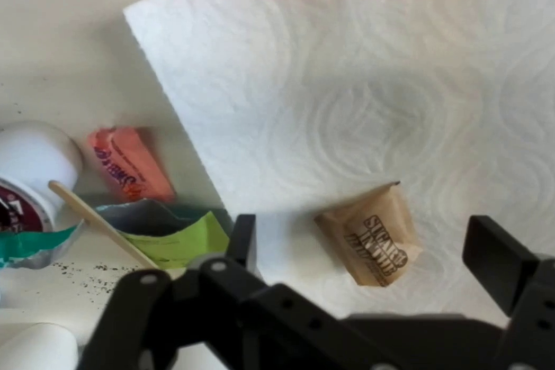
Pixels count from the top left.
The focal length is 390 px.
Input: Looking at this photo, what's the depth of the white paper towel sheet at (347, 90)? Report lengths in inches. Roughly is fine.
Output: 6in.
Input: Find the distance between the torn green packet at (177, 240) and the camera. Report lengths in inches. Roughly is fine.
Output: 7in.
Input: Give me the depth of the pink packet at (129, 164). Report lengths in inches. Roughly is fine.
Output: 7in.
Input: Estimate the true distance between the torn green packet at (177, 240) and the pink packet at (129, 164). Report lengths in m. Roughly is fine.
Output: 0.04m.
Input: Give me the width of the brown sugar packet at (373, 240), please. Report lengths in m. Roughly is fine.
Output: 0.04m.
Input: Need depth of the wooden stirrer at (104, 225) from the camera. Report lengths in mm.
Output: 176mm.
